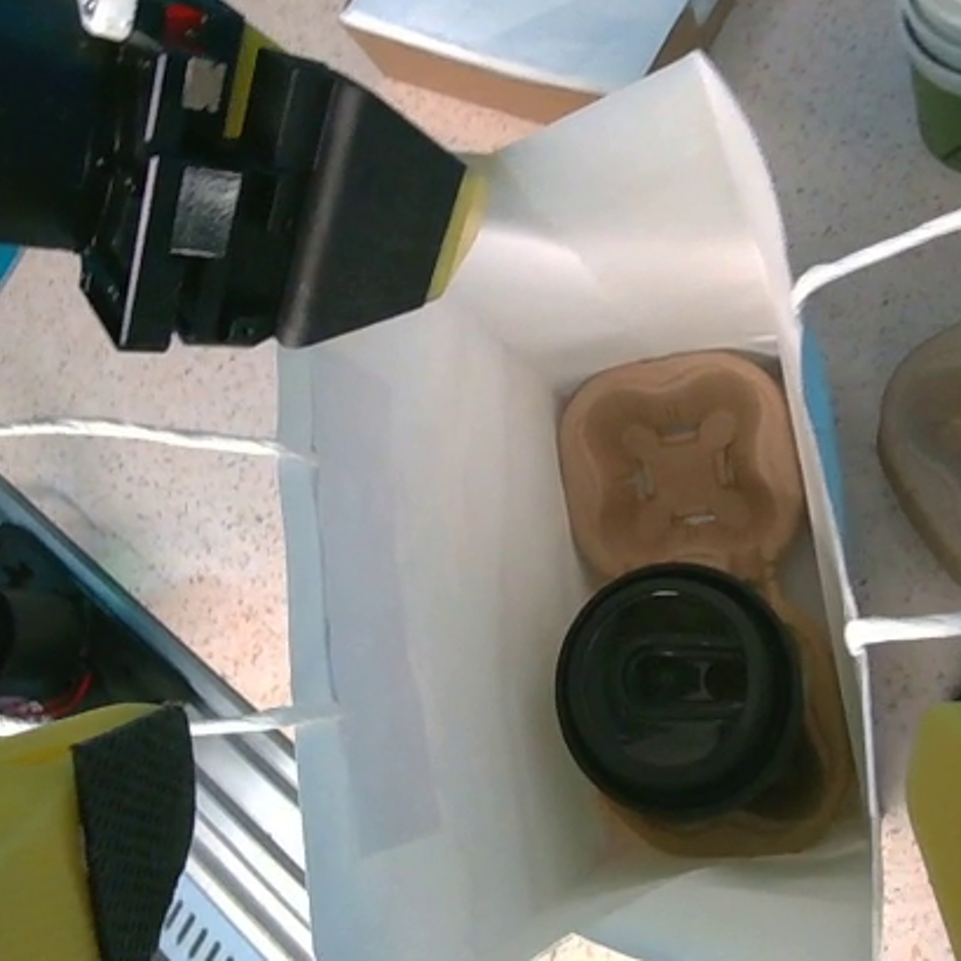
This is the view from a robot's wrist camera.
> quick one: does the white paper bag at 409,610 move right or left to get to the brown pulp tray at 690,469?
right
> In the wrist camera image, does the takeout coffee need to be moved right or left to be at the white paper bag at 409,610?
left
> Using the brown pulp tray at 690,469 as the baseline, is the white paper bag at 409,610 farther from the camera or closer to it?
closer
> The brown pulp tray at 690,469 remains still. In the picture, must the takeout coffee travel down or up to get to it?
up
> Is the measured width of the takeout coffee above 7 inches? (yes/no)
no
